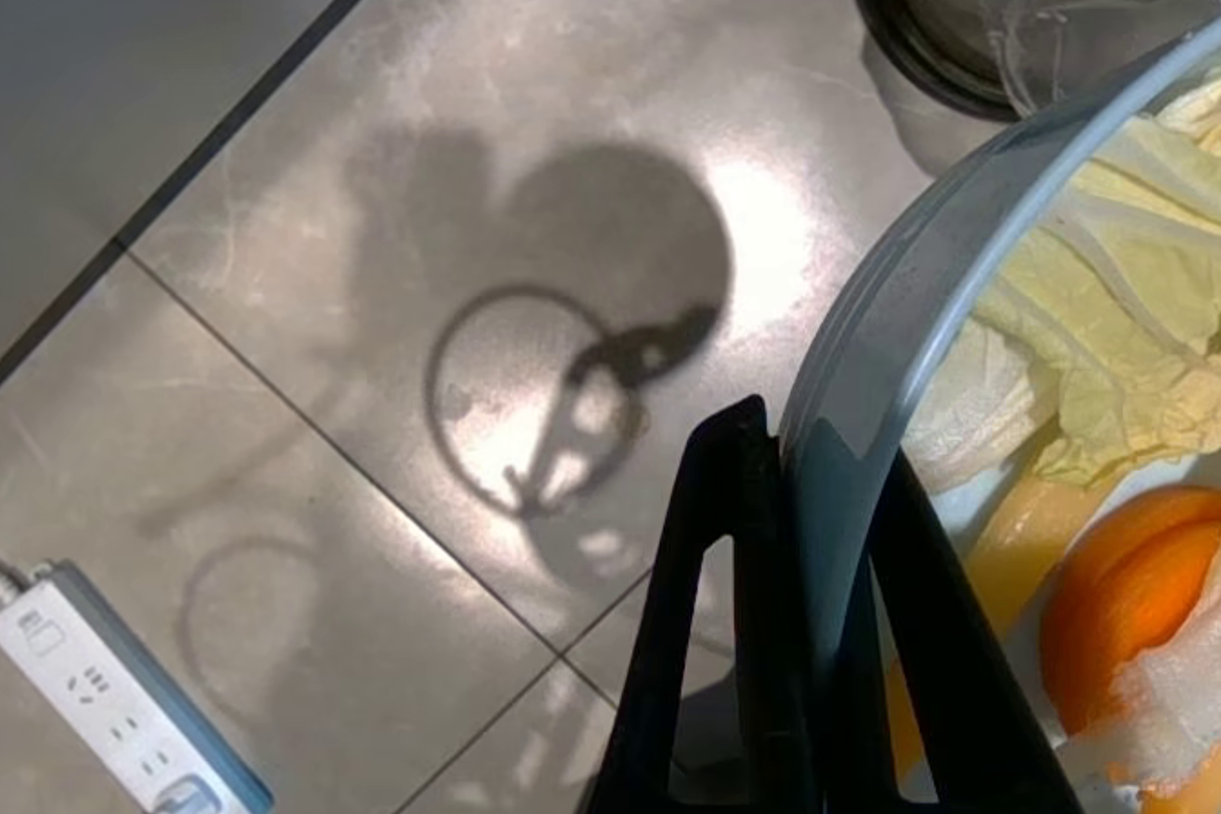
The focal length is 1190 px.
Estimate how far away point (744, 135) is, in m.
0.725
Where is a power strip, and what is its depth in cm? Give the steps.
Pixel: (60, 633)
Edge pixels: (92, 751), (172, 680)
Apparent span = sqrt((172 - 92)**2 + (751 - 680)**2) = 107 px
True span ~ 6.5 cm
Depth = focal length * true span / apparent span = 1190 * 6.5 / 107 = 72.3 cm
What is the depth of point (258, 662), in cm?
78.6
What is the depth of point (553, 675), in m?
0.799
